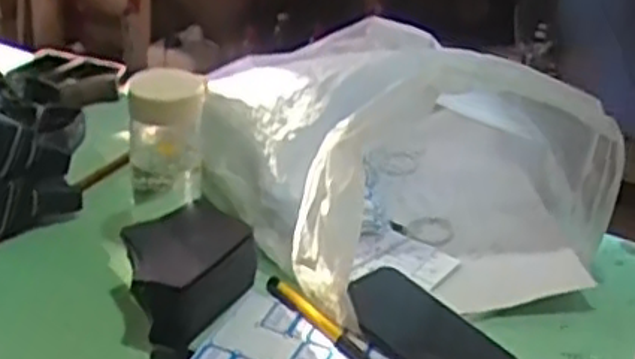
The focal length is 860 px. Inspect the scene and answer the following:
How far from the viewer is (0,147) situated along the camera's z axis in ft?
2.295

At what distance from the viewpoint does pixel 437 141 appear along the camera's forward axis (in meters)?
0.846

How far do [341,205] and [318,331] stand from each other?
0.099 meters

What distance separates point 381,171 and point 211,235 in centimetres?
27.5

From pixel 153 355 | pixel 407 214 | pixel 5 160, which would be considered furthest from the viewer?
pixel 407 214

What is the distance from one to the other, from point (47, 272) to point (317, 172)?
0.786ft

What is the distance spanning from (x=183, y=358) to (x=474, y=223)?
0.314 metres

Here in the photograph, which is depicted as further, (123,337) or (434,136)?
(434,136)

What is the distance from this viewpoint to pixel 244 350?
2.118ft

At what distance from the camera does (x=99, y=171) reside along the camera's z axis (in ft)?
2.735

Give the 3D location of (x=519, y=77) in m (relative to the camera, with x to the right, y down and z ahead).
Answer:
(0.159, -0.081, 0.669)

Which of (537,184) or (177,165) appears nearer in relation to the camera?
(177,165)

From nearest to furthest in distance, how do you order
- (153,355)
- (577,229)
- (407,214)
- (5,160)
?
1. (153,355)
2. (5,160)
3. (577,229)
4. (407,214)

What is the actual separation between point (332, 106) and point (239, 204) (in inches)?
4.68

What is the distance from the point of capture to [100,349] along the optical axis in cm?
64.1

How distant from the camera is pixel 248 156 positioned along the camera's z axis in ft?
2.459

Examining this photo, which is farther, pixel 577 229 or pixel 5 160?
pixel 577 229

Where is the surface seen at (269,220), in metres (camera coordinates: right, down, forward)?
(-0.041, 0.036, 0.748)

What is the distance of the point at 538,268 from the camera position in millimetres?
735

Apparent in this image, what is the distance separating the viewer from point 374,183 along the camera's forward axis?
0.876m

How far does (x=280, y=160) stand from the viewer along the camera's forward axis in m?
0.708

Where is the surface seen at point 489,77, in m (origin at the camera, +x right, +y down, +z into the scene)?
(0.141, -0.084, 0.697)

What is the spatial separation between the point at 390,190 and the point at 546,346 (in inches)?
9.98
